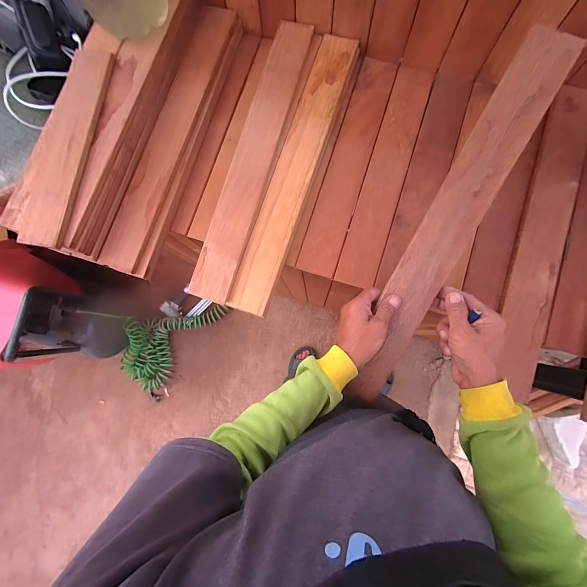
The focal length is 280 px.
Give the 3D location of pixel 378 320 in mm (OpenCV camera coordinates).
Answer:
(110, 35, 364)

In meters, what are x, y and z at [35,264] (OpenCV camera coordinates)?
(-0.889, -0.101, 0.972)

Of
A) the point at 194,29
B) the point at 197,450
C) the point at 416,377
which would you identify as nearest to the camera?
the point at 197,450

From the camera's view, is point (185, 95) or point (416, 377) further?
point (416, 377)

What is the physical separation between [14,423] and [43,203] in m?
1.630

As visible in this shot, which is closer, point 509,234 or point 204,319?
point 509,234

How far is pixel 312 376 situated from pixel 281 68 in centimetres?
51.8

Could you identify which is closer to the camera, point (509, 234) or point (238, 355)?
point (509, 234)

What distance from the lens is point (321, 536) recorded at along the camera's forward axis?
18.0 centimetres

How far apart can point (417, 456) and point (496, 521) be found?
0.102 m

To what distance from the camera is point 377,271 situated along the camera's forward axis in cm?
46.9

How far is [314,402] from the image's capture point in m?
0.344

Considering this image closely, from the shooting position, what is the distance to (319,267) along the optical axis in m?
0.477

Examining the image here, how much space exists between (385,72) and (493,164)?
30.1 cm

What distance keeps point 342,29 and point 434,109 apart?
0.213 m

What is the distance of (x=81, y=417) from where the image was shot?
133.1 cm

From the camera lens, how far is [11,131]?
51.0cm

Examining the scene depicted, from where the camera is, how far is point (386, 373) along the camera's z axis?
0.408m

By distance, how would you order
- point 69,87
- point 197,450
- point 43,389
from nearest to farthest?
point 197,450 → point 69,87 → point 43,389

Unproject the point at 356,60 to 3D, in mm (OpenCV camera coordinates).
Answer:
(113, -418, 506)

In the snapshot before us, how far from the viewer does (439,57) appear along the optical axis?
0.489m

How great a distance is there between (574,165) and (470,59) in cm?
24.3

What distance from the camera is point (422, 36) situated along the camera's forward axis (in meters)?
0.471
